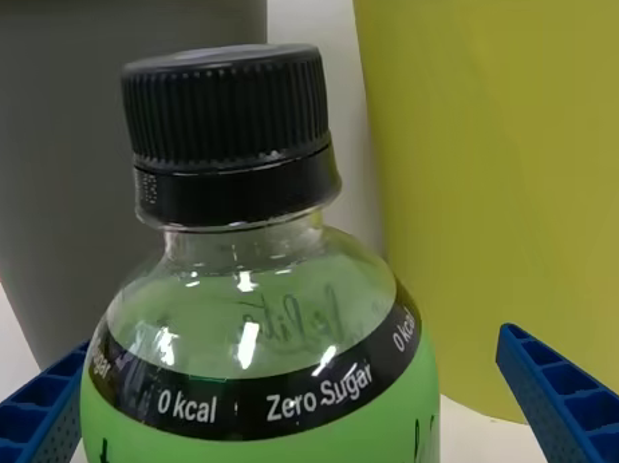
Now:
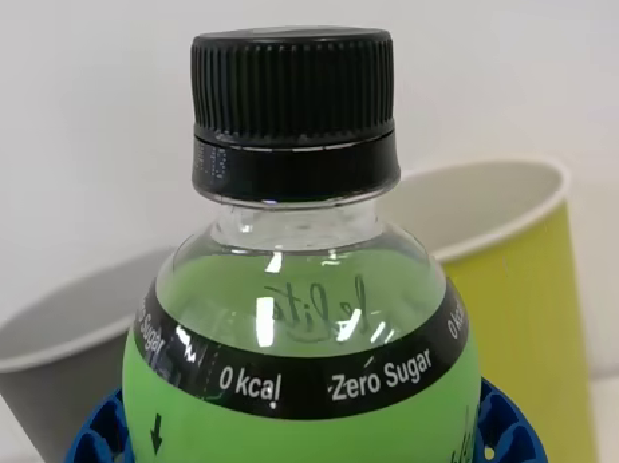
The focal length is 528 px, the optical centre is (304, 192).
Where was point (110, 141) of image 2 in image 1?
out of view
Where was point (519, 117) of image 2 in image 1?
out of view
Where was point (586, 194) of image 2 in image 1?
out of view
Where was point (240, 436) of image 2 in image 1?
moved
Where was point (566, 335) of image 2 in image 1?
out of view
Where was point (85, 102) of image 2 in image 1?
out of view
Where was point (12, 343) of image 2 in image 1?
out of view
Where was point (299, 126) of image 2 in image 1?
moved
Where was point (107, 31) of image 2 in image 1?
out of view
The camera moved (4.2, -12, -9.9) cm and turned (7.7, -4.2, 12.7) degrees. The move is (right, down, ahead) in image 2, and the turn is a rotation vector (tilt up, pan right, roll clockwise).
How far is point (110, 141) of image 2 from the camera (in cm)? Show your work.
Same point in image 1: out of view, so can't triangulate
Depth by eye ≈ 47.9 cm
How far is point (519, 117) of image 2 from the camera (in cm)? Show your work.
Same point in image 1: out of view, so can't triangulate
Depth by eye ≈ 41.2 cm
